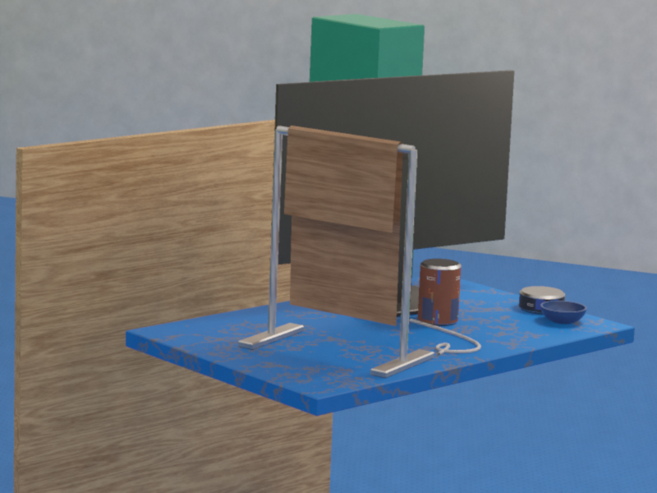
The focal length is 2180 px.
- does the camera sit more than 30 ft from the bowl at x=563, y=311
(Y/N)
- N.
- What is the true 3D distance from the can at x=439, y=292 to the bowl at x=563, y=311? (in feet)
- The direct distance between the can at x=439, y=292 and the bowl at x=563, y=311 works out to 0.8 ft.
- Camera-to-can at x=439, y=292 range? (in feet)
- Along the camera's viewing axis, the can at x=439, y=292 is 12.9 ft out.
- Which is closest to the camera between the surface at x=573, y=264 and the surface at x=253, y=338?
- Of the surface at x=573, y=264 and the surface at x=253, y=338, the one in front from the camera's view is the surface at x=253, y=338.
